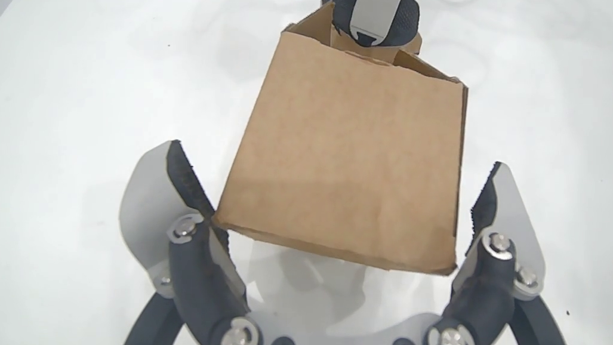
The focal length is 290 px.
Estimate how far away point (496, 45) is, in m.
0.246
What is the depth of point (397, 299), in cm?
16.1
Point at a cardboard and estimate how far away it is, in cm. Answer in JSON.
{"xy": [348, 159], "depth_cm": 10.0}
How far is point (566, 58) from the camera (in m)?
0.256
